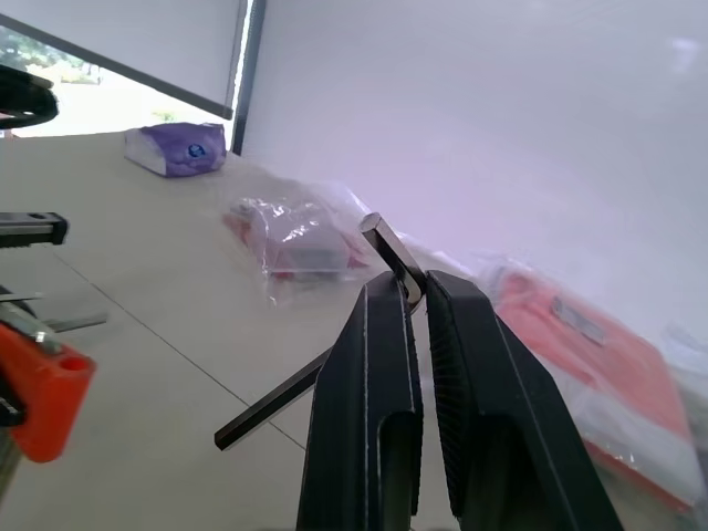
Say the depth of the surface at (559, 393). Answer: 6.4 centimeters
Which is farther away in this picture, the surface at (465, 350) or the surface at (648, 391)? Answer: The surface at (648, 391)
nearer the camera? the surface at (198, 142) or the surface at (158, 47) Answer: The surface at (198, 142)
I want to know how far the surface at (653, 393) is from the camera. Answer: 38.5 centimeters
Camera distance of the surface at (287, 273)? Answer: 47.6 centimeters
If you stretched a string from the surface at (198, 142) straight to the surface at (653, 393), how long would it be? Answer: 62.4 centimeters
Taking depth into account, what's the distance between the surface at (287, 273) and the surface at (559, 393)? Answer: 42.3 centimeters
